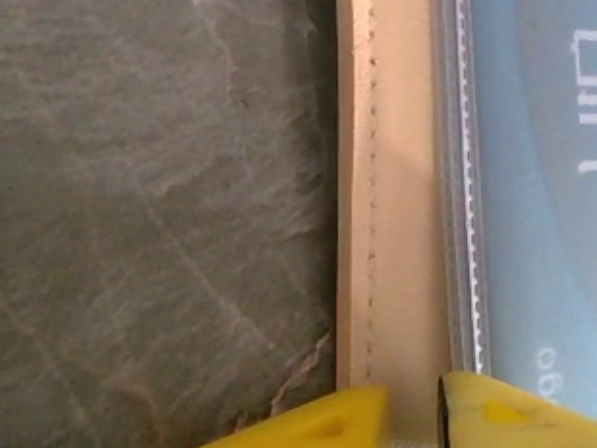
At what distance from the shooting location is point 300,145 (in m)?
0.095

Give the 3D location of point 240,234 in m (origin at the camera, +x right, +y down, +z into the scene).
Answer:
(-0.007, 0.001, 0.091)

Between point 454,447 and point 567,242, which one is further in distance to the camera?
point 567,242

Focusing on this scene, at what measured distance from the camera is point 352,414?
83mm

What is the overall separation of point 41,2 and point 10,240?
2.4 cm

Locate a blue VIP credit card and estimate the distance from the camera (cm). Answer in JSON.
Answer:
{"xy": [590, 155], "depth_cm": 10.4}

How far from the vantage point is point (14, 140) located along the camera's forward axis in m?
0.080

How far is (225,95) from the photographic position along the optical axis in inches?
3.55

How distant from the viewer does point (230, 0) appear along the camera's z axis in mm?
90

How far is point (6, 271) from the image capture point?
0.263 ft

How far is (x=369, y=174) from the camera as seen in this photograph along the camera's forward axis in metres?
0.092

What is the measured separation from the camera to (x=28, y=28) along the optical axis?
0.080m

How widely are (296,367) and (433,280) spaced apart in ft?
0.065

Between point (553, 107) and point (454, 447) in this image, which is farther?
point (553, 107)

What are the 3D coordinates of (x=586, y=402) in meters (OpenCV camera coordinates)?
(0.040, 0.025, 0.104)

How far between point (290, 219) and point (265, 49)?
2.1 cm

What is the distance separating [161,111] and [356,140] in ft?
0.074

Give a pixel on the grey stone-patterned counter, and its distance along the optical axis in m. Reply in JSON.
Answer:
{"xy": [41, 97], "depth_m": 0.081}

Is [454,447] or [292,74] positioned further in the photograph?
[292,74]

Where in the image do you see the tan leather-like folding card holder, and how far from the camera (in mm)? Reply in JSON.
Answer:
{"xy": [369, 56], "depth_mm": 91}
